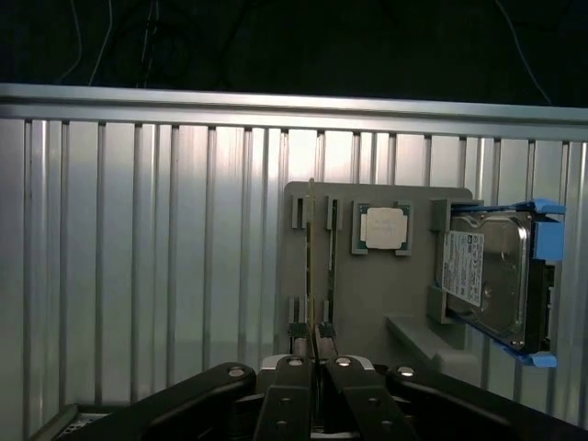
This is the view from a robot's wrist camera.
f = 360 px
Q: Camera-to-spot at [456, 50] range? Use mm. Roughly is fine. Don't use digits.
A: One thousand two hundred forty-one millimetres
Q: Measure the spot at [61, 130] to the spot at [65, 184], straight line. Use mm. Roughly is fine. Don't use digits.
A: Fifty-nine millimetres
Q: Give me the depth of the spot at [346, 68]. Use mm. Roughly is fine. Don't use digits.
A: One thousand two hundred seventeen millimetres
